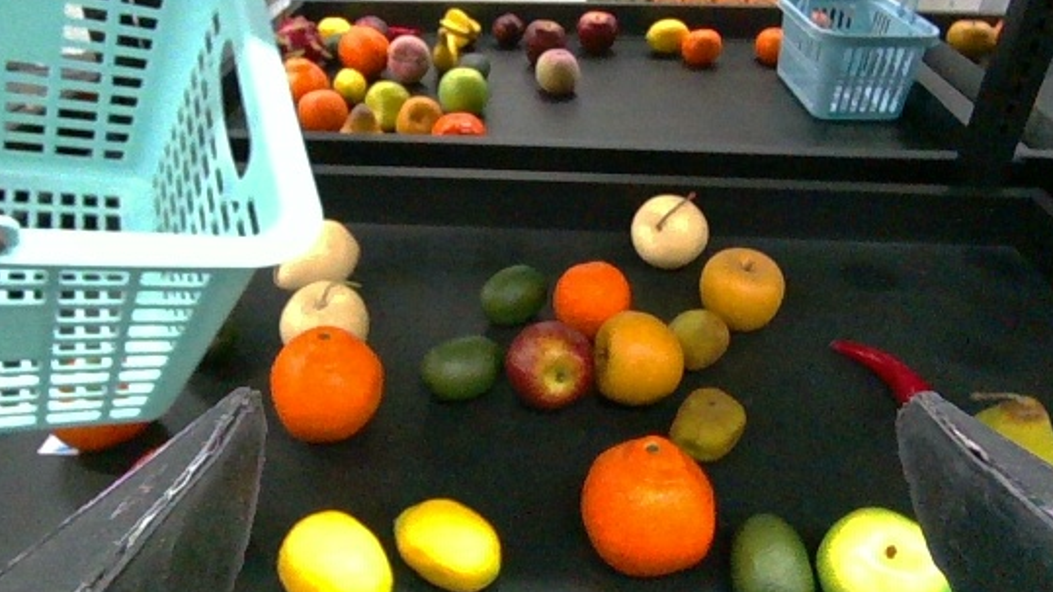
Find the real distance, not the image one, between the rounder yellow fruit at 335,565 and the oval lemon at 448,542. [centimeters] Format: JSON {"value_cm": 7.8}
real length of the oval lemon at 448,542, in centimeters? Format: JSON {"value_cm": 8.4}
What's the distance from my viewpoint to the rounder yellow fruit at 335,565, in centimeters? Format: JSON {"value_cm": 51.5}
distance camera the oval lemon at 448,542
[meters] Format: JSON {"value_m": 0.543}
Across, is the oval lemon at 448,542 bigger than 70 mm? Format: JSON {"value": false}
